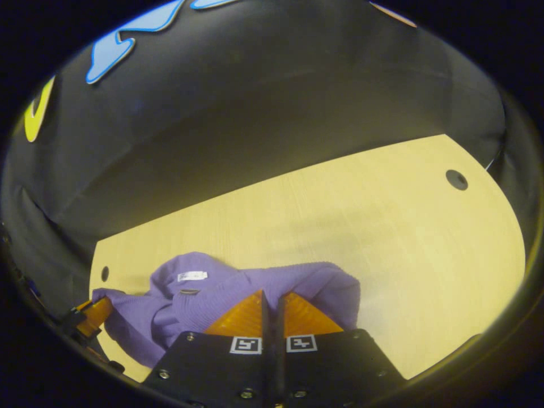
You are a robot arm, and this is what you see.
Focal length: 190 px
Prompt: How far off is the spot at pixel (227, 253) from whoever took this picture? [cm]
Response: 29.4

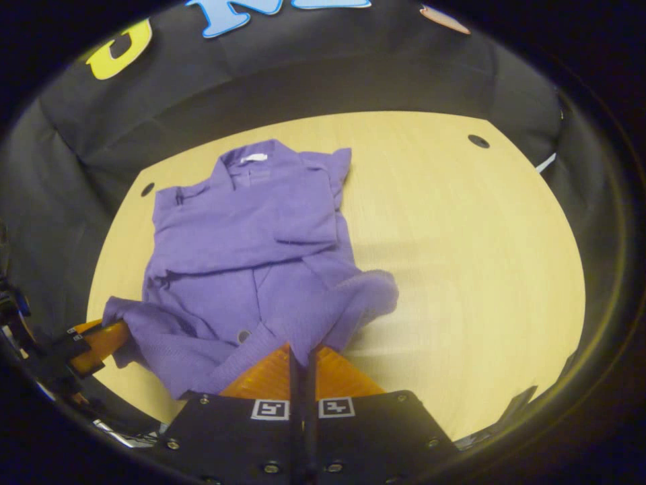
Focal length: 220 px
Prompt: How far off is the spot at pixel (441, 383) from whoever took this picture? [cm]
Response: 17.8

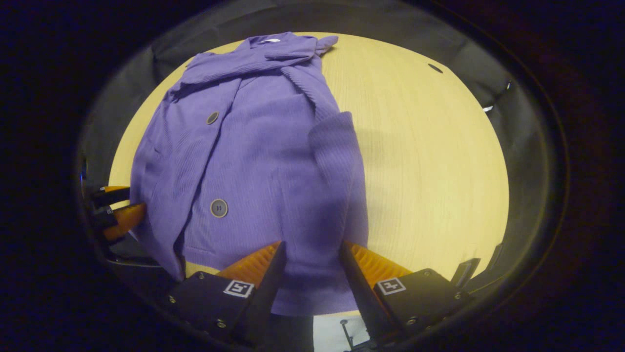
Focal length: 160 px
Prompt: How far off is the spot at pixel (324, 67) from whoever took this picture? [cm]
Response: 22.1

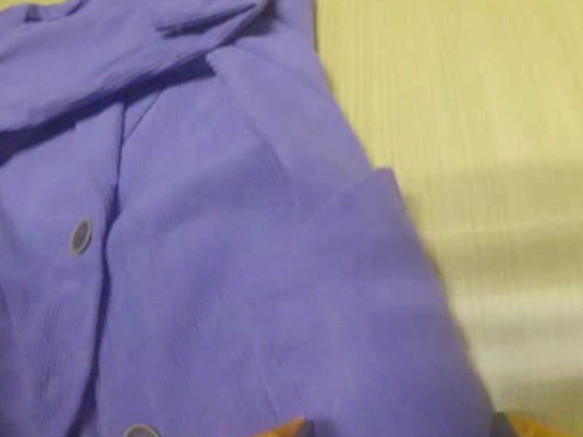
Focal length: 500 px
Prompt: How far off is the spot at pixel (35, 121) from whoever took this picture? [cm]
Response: 30.7

